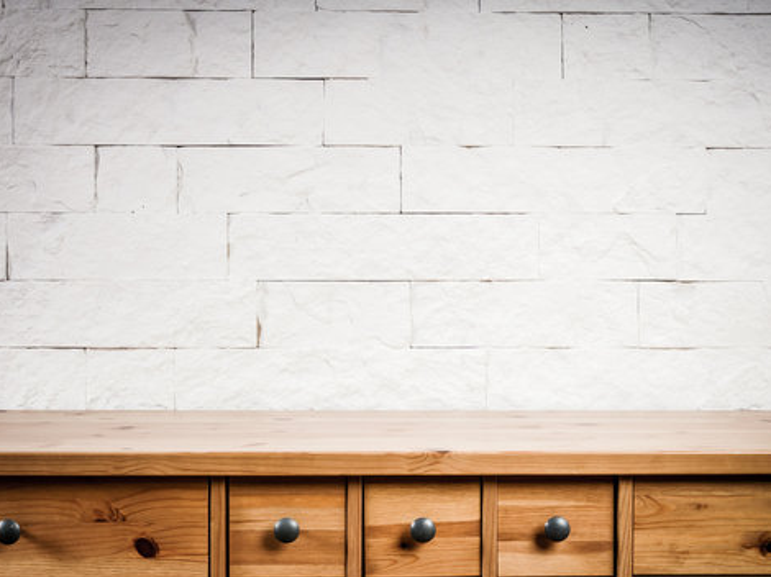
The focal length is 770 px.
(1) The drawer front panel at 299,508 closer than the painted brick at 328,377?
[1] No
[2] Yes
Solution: [2] Yes
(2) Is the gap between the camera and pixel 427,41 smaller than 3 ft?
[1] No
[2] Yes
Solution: [1] No
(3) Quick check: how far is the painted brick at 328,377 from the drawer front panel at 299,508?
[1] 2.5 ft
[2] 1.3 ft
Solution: [2] 1.3 ft
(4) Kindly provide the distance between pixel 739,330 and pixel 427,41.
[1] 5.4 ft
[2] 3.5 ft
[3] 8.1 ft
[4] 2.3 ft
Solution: [4] 2.3 ft
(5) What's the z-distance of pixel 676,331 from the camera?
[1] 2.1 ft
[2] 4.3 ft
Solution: [2] 4.3 ft
